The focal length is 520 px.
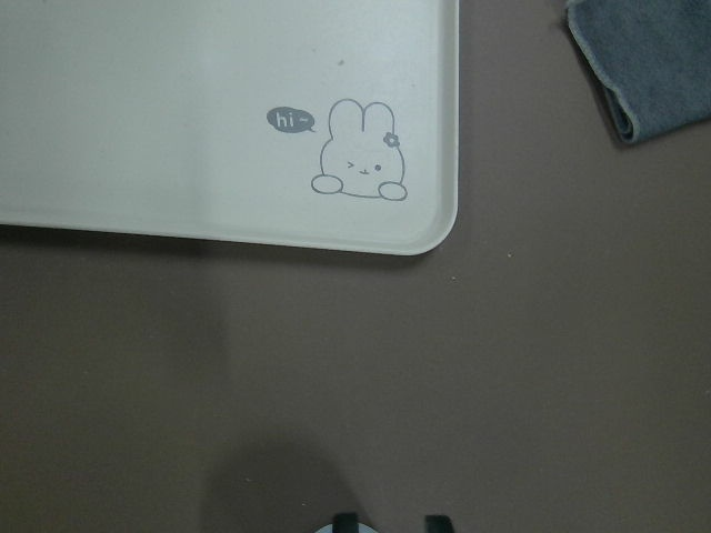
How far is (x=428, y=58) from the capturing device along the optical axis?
33.7 centimetres

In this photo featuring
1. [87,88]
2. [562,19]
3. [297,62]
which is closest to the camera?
[87,88]

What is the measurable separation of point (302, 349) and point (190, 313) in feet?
0.212

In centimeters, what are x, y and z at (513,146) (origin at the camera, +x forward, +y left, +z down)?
(34.5, -10.5, -8.2)

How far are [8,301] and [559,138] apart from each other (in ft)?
1.135

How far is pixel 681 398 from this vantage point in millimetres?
349

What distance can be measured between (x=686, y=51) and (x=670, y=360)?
227 millimetres

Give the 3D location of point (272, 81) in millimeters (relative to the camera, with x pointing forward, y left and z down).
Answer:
(309, 50, -113)

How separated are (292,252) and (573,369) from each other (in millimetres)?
194

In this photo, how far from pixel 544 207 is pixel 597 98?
9.5 cm

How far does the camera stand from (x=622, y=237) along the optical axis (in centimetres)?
35.5

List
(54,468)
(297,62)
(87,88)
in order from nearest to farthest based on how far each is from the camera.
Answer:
(54,468)
(87,88)
(297,62)

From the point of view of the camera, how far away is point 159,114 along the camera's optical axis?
291 millimetres

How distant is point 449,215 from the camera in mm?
315

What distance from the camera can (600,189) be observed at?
0.356 meters

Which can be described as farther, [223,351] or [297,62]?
[297,62]

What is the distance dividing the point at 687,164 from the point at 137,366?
0.395 meters

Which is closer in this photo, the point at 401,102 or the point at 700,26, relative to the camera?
the point at 401,102

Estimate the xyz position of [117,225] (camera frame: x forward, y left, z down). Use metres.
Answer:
(0.273, 0.126, -0.023)

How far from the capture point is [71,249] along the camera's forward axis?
0.271m

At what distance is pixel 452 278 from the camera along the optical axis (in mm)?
321

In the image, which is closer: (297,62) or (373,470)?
(373,470)

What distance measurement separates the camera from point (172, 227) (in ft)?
0.928
